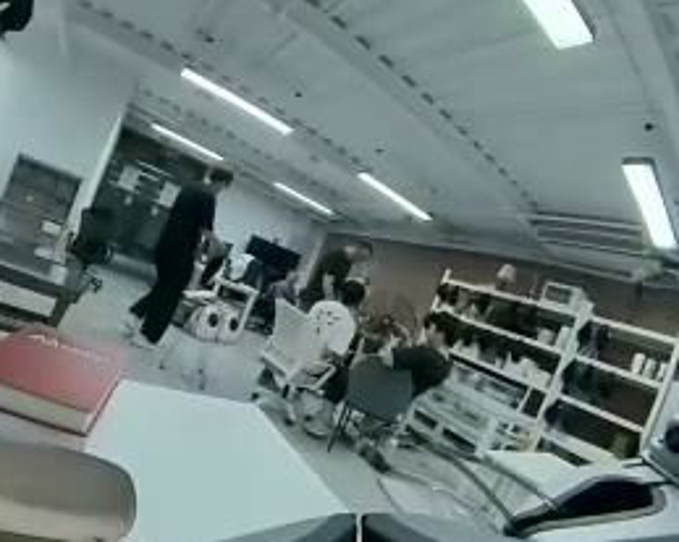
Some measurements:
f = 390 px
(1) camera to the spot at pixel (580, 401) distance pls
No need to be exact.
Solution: 324 cm
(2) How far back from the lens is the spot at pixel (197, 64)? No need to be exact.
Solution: 409 cm
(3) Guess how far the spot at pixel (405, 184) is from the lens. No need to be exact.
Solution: 481 cm
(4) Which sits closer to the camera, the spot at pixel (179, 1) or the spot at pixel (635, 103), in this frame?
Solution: the spot at pixel (635, 103)
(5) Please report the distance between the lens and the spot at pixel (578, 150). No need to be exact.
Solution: 292 cm
